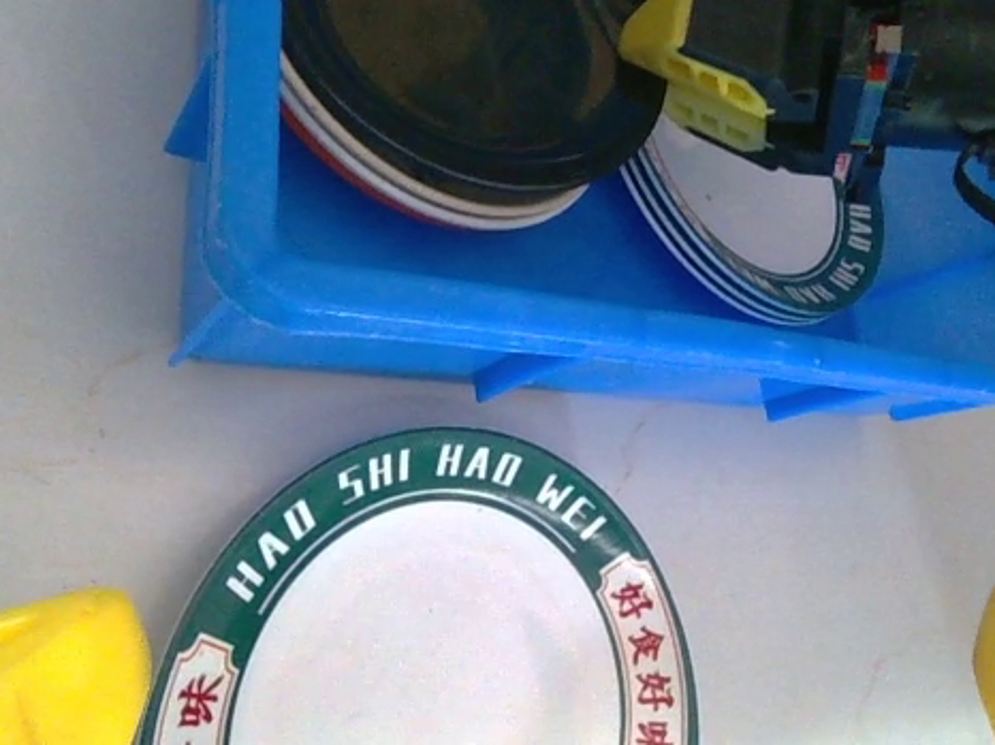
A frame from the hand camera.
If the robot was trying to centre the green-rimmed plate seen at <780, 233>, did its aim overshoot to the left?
yes
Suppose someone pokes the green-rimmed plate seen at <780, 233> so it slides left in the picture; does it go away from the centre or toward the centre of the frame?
toward the centre
